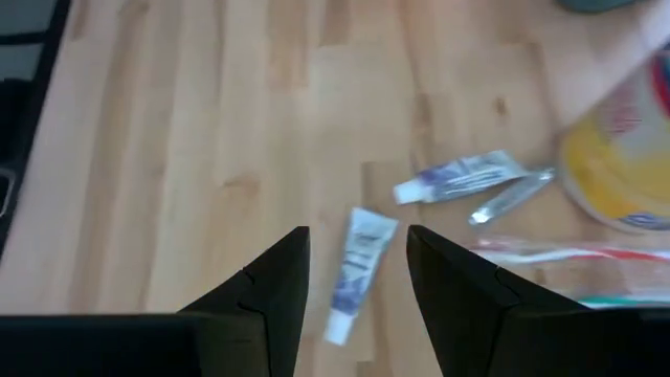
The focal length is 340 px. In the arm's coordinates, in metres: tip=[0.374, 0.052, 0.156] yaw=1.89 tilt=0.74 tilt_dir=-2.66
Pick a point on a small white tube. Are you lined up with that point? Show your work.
Small white tube: at (357, 269)
Spot straight below the gripper: (376, 287)
Error right in the picture: about -0.015 m
Error up in the picture: about 0.013 m
Picture right, in the arm's axes = (cos(yaw), sin(yaw)) = (cos(1.89), sin(1.89)) = (-0.314, 0.949)
Picture up, in the arm's axes = (-sin(yaw), cos(yaw)) = (-0.949, -0.314)
Move = error right * picture right + error up * picture up = -0.015 * (-0.314, 0.949) + 0.013 * (-0.949, -0.314) = (-0.008, -0.018) m
New position = tip + move = (0.374, 0.052) + (-0.008, -0.018) = (0.366, 0.034) m
Length of the move = sqrt((-0.008)^2 + (-0.018)^2) = 0.01970 m
Lined up (within 0.02 m)? 0.01970 < 0.02, so yes
